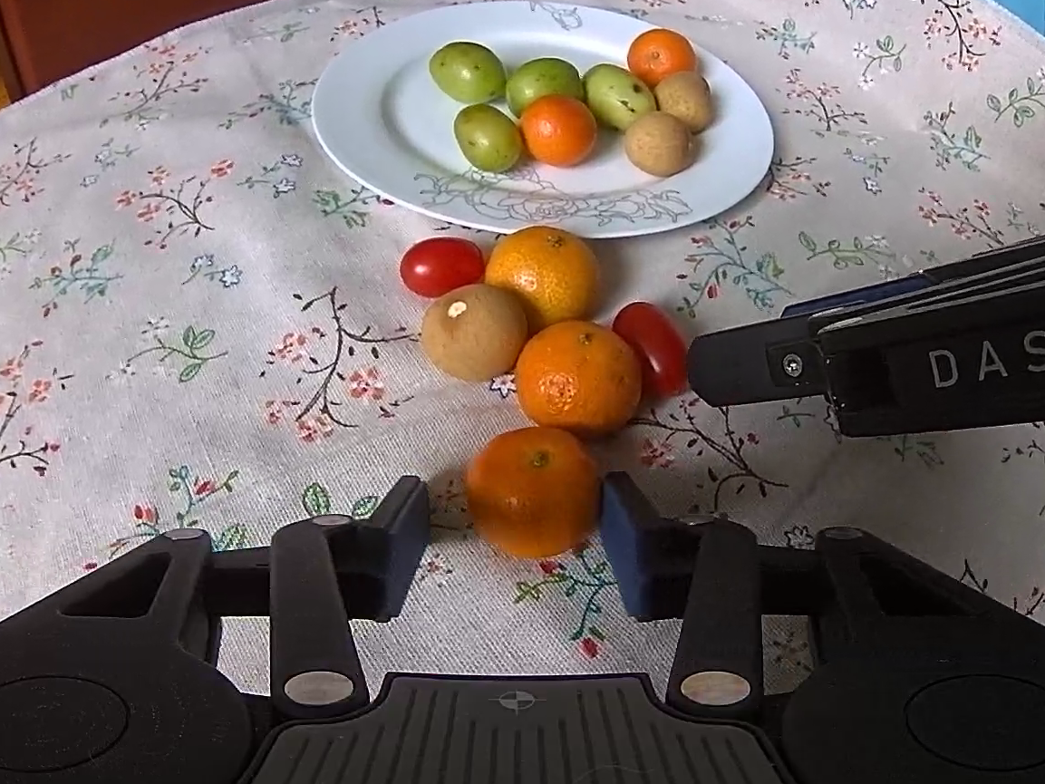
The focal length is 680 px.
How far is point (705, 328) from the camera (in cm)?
21.8
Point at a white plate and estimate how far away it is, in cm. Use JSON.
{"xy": [379, 112], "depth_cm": 27.9}
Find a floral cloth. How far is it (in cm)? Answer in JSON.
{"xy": [107, 321], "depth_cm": 20.5}
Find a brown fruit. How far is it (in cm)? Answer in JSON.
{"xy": [474, 329], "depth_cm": 18.3}
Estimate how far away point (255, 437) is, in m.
0.18
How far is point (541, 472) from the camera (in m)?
0.15
